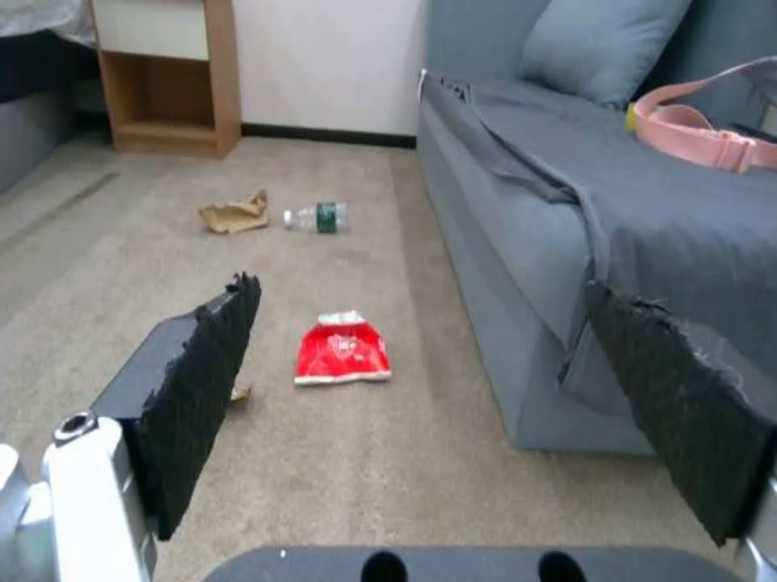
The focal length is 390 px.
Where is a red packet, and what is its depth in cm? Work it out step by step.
Location: (344, 350)
Edges: (299, 350), (384, 345)
Size in the image = sqrt((384 - 299)^2 + (350 - 345)^2) = 85 px
Actual size: about 15.0 cm
Depth = focal length * actual size / size in the image = 390 * 15.0 / 85 = 68.8 cm
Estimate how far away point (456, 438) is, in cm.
61.1
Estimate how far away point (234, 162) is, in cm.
153.6
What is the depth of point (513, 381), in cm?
60.0
